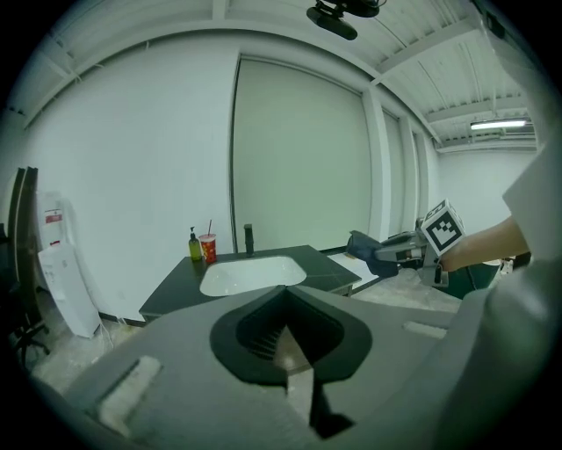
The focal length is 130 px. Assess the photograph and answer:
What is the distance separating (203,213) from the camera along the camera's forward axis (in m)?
0.754

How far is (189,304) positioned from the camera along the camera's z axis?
12.60 inches

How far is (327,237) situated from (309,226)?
24.9 centimetres

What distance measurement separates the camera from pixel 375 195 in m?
1.308

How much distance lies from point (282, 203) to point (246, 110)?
84.8cm

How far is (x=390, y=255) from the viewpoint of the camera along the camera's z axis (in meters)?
0.231

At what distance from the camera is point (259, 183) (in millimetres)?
1013

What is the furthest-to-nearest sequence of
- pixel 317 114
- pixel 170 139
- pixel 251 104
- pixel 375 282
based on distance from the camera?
pixel 375 282 > pixel 317 114 > pixel 251 104 > pixel 170 139

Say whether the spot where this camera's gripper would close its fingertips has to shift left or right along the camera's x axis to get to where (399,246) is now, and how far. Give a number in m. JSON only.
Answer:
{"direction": "right", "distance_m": 0.238}

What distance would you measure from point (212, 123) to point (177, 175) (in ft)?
1.317

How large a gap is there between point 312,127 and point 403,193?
1.770m

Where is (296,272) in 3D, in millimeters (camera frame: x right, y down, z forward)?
(68, 233, 572)

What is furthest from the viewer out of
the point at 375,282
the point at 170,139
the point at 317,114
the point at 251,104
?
the point at 375,282

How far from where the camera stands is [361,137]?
1224mm

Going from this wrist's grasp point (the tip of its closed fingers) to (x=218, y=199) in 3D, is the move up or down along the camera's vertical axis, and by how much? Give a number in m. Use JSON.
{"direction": "up", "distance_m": 0.187}

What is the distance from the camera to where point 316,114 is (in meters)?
1.048

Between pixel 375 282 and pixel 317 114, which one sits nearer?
pixel 317 114

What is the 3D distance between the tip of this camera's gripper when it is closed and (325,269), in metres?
0.499

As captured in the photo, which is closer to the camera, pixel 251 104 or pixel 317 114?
pixel 251 104

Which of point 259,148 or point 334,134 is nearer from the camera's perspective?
point 259,148

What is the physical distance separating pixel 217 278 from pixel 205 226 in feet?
1.239

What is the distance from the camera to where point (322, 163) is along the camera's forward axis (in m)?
1.135

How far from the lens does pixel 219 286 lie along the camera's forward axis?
47.7 centimetres

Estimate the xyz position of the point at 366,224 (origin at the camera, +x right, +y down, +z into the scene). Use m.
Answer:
(1.006, 0.037, 1.403)

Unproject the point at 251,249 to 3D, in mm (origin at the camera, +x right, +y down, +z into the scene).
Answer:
(-164, 154, 713)

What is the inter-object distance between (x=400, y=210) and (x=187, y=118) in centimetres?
270.5

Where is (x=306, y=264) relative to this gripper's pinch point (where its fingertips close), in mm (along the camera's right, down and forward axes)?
(114, 151, 499)
